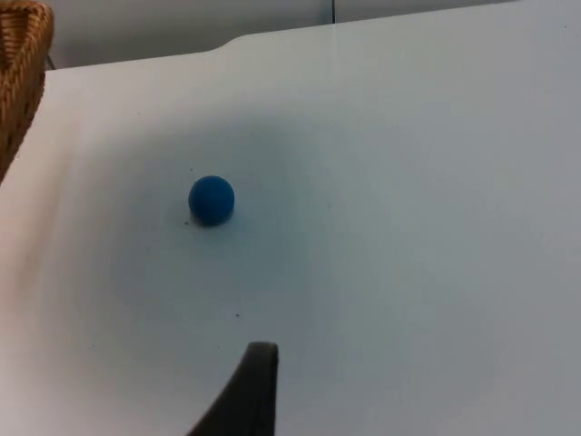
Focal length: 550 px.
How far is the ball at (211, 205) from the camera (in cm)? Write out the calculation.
True size ≈ 4.5 cm
Edges: (211, 175), (211, 226)
Apparent size = 226 − 175 = 51 px
Distance from the camera = focal length × true size ÷ apparent size = 550 × 4.5 ÷ 51 = 48.5 cm
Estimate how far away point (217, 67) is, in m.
0.661
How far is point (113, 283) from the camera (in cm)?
45.4
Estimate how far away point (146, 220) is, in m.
0.500
